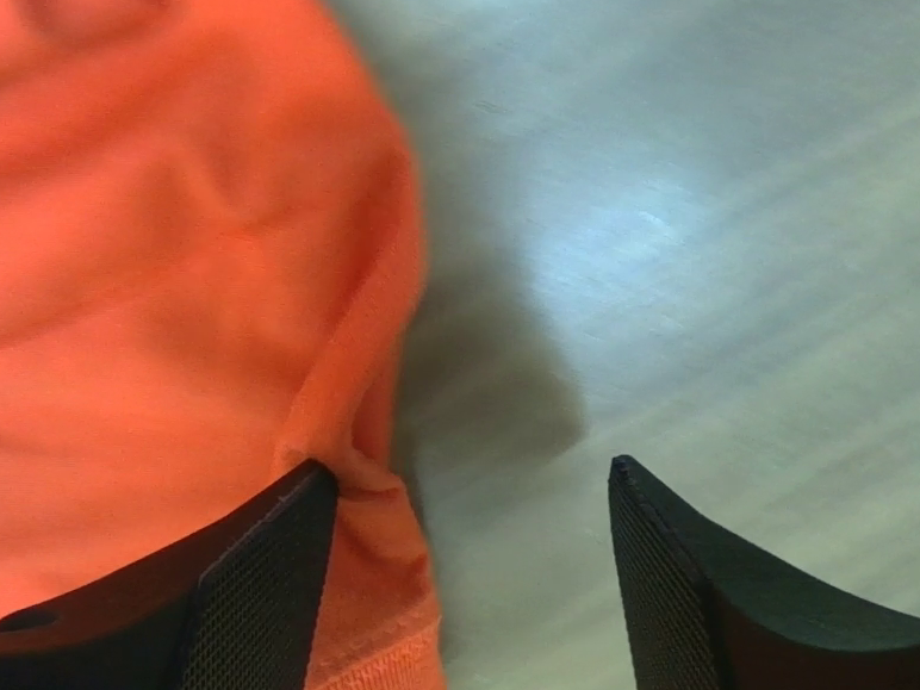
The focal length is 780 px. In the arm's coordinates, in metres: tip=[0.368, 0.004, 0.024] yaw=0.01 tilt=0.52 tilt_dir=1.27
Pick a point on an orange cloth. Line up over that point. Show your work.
Orange cloth: pixel (79, 219)
Spot straight below the gripper: (461, 447)
Gap right in the picture ~ -0.063 m
Gap up in the picture ~ 0.051 m
Picture right, in the arm's axes = (cos(yaw), sin(yaw)) = (cos(0.01), sin(0.01)) = (1.000, 0.010)
Picture up, in the arm's axes = (-sin(yaw), cos(yaw)) = (-0.010, 1.000)
Move = gap right * picture right + gap up * picture up = -0.063 * (1.000, 0.010) + 0.051 * (-0.010, 1.000) = (-0.064, 0.050) m
Target = tip + move = (0.368, 0.004) + (-0.064, 0.050) = (0.304, 0.054) m
Length of the move = sqrt((-0.064)**2 + 0.050**2) = 0.081 m
Lined up already (within 0.02 m)? 0.081 >= 0.02, so no
